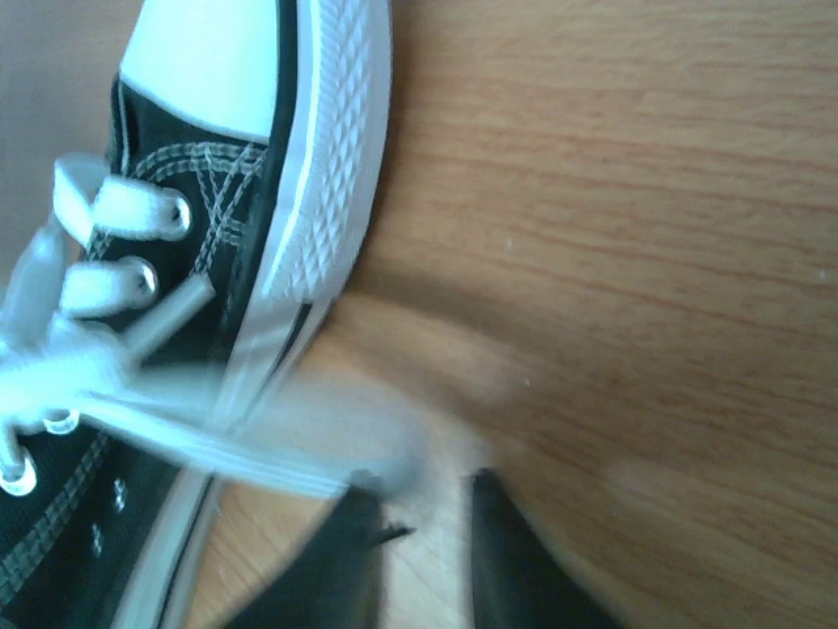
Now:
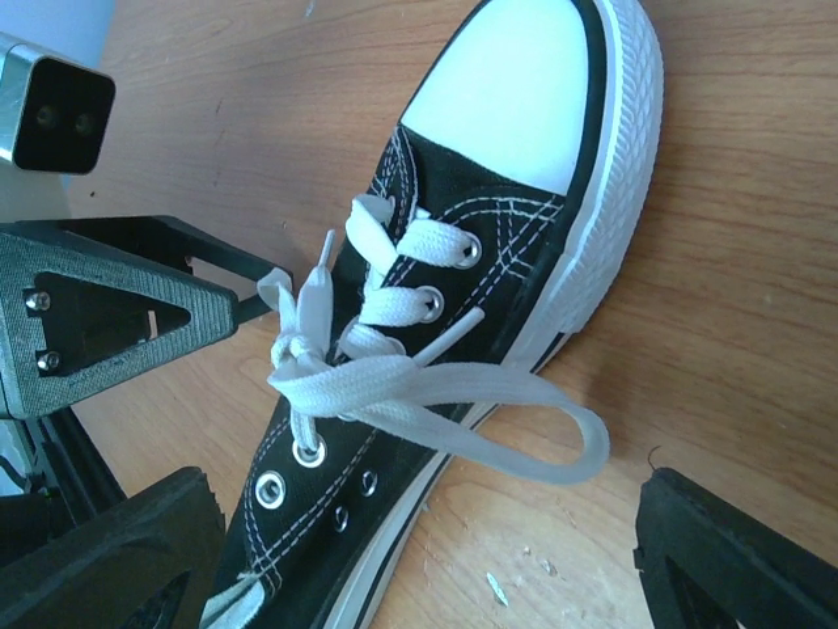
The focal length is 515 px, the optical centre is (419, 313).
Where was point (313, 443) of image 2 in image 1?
[14, 461]
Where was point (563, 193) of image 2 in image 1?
[264, 139]
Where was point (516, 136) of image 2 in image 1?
[204, 72]
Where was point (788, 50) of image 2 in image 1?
out of view
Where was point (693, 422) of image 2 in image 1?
[449, 387]
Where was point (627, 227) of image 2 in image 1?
[363, 174]
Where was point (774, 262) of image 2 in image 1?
[513, 203]
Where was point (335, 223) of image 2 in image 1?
hidden
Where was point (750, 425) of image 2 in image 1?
[499, 384]
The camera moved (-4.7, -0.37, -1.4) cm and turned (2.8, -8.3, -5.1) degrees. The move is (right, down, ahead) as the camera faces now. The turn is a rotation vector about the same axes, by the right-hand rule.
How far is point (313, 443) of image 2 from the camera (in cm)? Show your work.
Match in image 1: (14, 461)
Lens distortion: small
With the camera's turn undone = (14, 461) rotated by (-2.8, 8.3, 5.1) degrees = (108, 442)
Disparity in x = 108 − 313 = -205 px
Pixels from centre = 108 − 419 = -311 px
Depth = (focal length × move right − pixels from centre × move ahead) / disparity = (515 × (-4.7) − (-311) × (-1.4)) / (-205) = (-2420.5 − 435.4) / (-205) = -2855.9 / (-205) = 13.9 cm
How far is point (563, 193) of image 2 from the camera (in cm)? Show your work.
Match in image 1: (264, 139)
Lens distortion: small
With the camera's turn undone = (264, 139) rotated by (-2.8, 8.3, 5.1) degrees = (358, 162)
Disparity in x = 358 − 563 = -205 px
Pixels from centre = 358 − 419 = -61 px
Depth = (focal length × move right − pixels from centre × move ahead) / disparity = (515 × (-4.7) − (-61) × (-1.4)) / (-205) = (-2420.5 − 85.4) / (-205) = -2505.9 / (-205) = 12.2 cm
